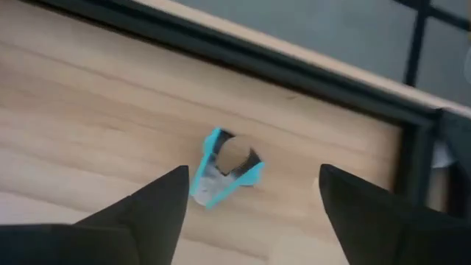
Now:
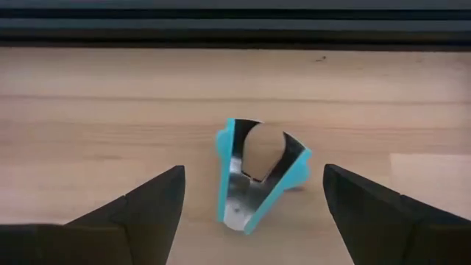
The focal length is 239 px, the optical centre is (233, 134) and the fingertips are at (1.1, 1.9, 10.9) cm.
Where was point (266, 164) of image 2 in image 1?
[233, 164]
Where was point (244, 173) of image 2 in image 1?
[216, 167]
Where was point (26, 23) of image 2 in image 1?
out of view
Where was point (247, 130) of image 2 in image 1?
[226, 139]
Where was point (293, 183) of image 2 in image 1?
[246, 182]
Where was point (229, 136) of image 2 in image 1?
[213, 140]
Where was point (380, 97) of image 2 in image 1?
[321, 137]
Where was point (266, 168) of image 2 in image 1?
[231, 166]
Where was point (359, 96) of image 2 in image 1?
[307, 132]
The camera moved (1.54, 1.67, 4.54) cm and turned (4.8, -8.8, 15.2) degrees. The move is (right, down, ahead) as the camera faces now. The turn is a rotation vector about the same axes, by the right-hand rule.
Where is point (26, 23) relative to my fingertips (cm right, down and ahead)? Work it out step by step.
In image 1: out of view, so can't triangulate
Depth ~ 14.7 cm
Right of the camera ~ -12.9 cm
Down from the camera ~ -6.9 cm
From the fingertips = (right, down, depth) - fingertips = (-12.9, -6.9, 14.7) - (1.1, 1.9, 10.9) = (-14.0, -8.8, 3.8) cm
Between the fingers? no
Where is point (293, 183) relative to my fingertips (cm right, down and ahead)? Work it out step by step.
In image 1: (246, 182)
Lens distortion: small
Without the rotation = (246, 182) rotated by (-4.8, 8.8, -15.2) degrees = (299, 194)
Disparity in y = 194 - 183 = 11 px
Pixels from centre = 194 - 134 = 60 px
Depth = (focal length * move down - pixels from centre * move ahead) / disparity = (239 * 1.67 - 60 * 4.54) / 11 = (399.13 - 272.4) / 11 = 126.73 / 11 = 11.5 cm
Right of the camera = (x - centre x) * depth / focal length = (293 - 233) * 11.5 / 239 = 2.9 cm
Down from the camera = (y - centre y) * depth / focal length = (183 - 134) * 11.5 / 239 = 2.4 cm
From the fingertips = (right, down, depth) - fingertips = (2.9, 2.4, 11.5) - (1.1, 1.9, 10.9) = (1.8, 0.5, 0.6) cm
Between the fingers? yes
